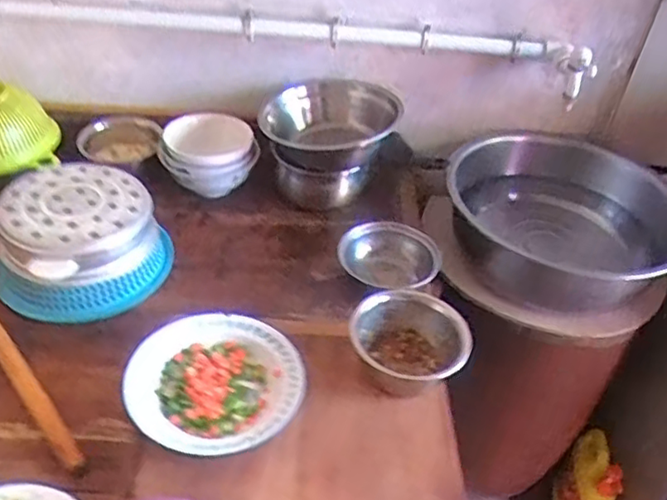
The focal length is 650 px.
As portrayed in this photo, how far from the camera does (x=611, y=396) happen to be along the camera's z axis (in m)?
1.22

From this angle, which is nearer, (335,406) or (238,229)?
(335,406)

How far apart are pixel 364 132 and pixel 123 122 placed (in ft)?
1.29

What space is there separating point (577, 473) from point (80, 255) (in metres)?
1.03

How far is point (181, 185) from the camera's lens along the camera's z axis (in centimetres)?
103.2

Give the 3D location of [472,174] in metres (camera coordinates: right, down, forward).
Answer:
(0.259, -0.141, 1.210)

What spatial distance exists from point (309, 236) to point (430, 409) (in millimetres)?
355

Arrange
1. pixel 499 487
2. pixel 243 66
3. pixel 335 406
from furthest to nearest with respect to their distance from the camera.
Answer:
pixel 499 487
pixel 243 66
pixel 335 406

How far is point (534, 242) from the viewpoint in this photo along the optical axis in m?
1.05

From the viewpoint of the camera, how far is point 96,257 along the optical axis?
2.682ft

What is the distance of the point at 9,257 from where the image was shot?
32.05 inches

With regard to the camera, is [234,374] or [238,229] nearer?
[234,374]

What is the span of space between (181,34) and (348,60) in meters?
0.28

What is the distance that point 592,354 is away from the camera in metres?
1.06

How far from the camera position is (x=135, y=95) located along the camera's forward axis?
1.08m

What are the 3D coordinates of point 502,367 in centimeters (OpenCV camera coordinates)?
(28.7, 19.9, 110.2)

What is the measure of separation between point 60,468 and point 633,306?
0.80 metres

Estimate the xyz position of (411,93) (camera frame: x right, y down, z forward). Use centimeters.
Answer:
(13.3, -26.6, 110.7)

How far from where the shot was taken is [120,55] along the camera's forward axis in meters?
1.04

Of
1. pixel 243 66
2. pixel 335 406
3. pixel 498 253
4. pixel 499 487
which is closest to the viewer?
pixel 335 406

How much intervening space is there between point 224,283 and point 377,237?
23.2 centimetres

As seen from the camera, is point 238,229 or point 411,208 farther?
point 411,208

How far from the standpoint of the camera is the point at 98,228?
0.82 metres
